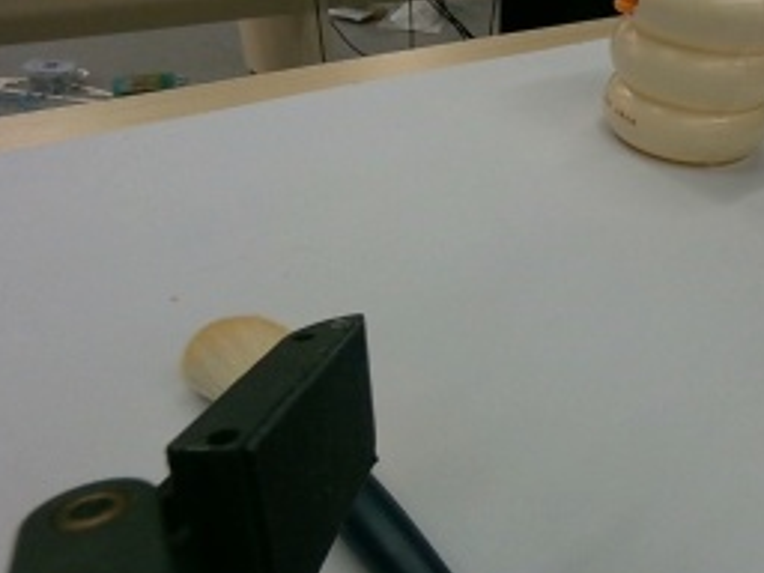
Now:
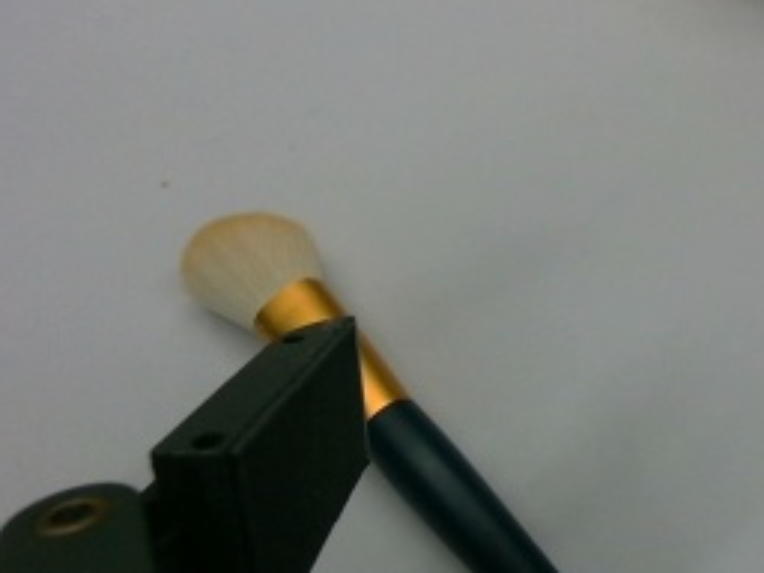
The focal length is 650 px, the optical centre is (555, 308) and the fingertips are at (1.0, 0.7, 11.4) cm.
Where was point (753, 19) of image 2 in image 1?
[679, 191]
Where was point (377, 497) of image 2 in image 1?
[343, 572]
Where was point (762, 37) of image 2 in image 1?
[685, 205]
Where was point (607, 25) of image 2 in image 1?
[557, 191]
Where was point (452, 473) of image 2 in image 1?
[416, 554]
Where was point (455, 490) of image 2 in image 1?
[417, 569]
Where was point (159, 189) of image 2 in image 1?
[168, 303]
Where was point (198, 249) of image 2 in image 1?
[199, 343]
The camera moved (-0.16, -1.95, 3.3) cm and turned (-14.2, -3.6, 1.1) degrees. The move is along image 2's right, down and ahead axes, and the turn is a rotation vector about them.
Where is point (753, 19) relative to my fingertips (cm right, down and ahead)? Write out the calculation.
Same point in image 1: (679, 191)
Lens distortion: small
With the camera's turn undone = (679, 191) rotated by (14.2, 3.6, -1.1) degrees = (730, 7)
Parallax in x = 730 - 753 = -23 px
Pixels from centre = 730 - 555 = 175 px
Depth = (focal length × move right - pixels from centre × move ahead) / parallax = (650 × (-0.16) - 175 × 3.3) / (-23) = (-104 - 577.5) / (-23) = -681.5 / (-23) = 29.6 cm
Right of the camera = (x - centre x) × depth / focal length = (753 - 555) × 29.6 / 650 = 9.0 cm
Down from the camera = (y - centre y) × depth / focal length = (19 - 308) × 29.6 / 650 = -13.2 cm
From the fingertips = (right, down, depth) - fingertips = (9.0, -13.2, 29.6) - (1.0, 0.7, 11.4) = (8.0, -13.9, 18.2) cm
Would the fingertips close on that exact spot? no
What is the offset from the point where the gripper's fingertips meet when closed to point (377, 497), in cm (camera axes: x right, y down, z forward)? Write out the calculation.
Same point in image 1: (343, 572)
Lens distortion: small
With the camera's turn undone = (343, 572) rotated by (14.2, 3.6, -1.1) degrees = (403, 399)
Parallax in y = 399 - 497 = -98 px
Pixels from centre = 399 - 308 = 91 px
Depth = (focal length × move down - pixels from centre × move ahead) / parallax = (650 × (-1.95) - 91 × 3.3) / (-98) = (-1267.5 - 300.3) / (-98) = -1567.8 / (-98) = 16.0 cm
Right of the camera = (x - centre x) × depth / focal length = (377 - 555) × 16.0 / 650 = -4.4 cm
Down from the camera = (y - centre y) × depth / focal length = (497 - 308) × 16.0 / 650 = 4.7 cm
From the fingertips = (right, down, depth) - fingertips = (-4.4, 4.7, 16.0) - (1.0, 0.7, 11.4) = (-5.4, 4.0, 4.6) cm
Would the fingertips close on that exact spot? no
